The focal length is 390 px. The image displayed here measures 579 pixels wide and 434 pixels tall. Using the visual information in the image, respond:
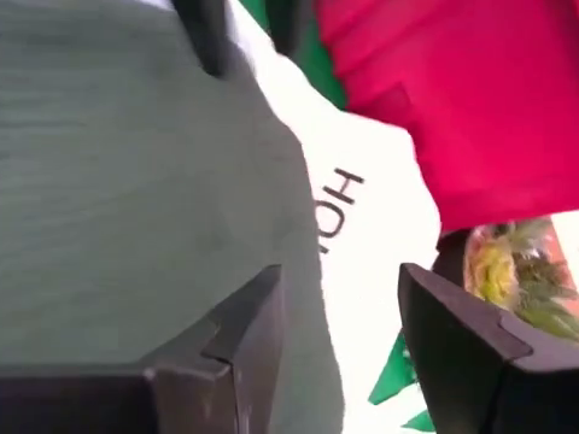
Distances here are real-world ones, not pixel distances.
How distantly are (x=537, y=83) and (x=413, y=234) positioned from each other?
0.429 ft

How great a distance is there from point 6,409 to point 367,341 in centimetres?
27.5

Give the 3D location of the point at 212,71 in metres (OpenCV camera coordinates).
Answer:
(-0.029, -0.055, 0.150)

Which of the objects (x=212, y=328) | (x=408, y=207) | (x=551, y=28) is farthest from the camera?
(x=408, y=207)

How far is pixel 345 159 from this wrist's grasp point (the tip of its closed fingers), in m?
0.217

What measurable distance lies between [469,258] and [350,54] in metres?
0.207

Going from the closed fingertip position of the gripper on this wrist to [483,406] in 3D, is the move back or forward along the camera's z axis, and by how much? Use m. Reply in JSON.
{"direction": "back", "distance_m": 0.041}

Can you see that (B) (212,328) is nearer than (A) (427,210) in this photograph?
Yes

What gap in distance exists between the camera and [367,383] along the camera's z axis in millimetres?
285

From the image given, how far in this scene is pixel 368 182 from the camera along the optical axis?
31.1 centimetres

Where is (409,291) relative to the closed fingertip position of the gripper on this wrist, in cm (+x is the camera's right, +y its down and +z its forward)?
(1.5, 0.0, -0.9)

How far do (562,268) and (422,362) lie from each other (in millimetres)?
344

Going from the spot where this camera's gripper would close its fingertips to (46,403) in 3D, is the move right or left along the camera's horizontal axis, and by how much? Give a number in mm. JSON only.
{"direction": "left", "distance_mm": 38}

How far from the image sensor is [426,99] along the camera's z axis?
0.997 feet

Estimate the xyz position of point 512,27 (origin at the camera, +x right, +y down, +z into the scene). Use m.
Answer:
(0.140, -0.119, 0.237)

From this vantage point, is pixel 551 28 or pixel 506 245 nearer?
pixel 551 28

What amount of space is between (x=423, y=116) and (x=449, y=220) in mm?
94

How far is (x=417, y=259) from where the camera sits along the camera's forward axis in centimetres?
29.5

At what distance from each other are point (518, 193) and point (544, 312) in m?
0.127

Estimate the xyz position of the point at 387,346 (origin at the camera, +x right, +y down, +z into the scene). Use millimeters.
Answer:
(73, 96, 286)

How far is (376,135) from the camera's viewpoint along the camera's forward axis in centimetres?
31.9

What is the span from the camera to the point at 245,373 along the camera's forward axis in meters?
0.064

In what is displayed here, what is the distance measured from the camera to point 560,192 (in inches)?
10.09

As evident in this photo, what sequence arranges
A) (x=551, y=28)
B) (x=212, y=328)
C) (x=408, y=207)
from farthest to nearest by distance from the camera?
(x=408, y=207)
(x=551, y=28)
(x=212, y=328)

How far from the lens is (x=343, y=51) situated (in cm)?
34.6

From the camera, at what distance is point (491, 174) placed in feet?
0.943

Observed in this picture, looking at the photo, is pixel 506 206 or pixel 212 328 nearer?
pixel 212 328
